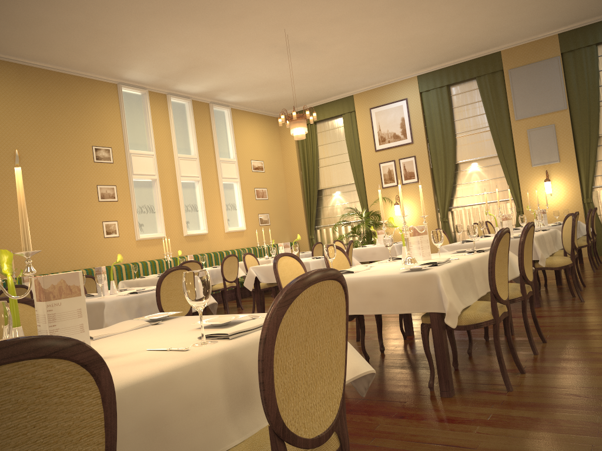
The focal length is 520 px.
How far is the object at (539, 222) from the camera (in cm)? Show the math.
Endpoints: (539, 211), (540, 231)
True size ~ 24.9 cm
Apparent size = sqrt((540 - 539)**2 + (231 - 211)**2) = 20 px
Depth = focal length * true size / apparent size = 520 * 24.9 / 20 = 647.4 cm
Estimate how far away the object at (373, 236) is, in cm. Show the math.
Endpoints: (372, 225), (375, 244)
True size ~ 35.5 cm
Apparent size = sqrt((375 - 372)**2 + (244 - 225)**2) = 19 px
Depth = focal length * true size / apparent size = 520 * 35.5 / 19 = 971.6 cm
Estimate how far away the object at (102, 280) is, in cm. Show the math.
Endpoints: (98, 266), (102, 297)
True size ~ 29.0 cm
Apparent size = sqrt((102 - 98)**2 + (297 - 266)**2) = 31 px
Depth = focal length * true size / apparent size = 520 * 29.0 / 31 = 486.5 cm
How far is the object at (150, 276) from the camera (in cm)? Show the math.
Endpoints: (140, 277), (159, 276)
True size ~ 31.3 cm
Apparent size = sqrt((159 - 140)**2 + (277 - 276)**2) = 19 px
Depth = focal length * true size / apparent size = 520 * 31.3 / 19 = 856.6 cm
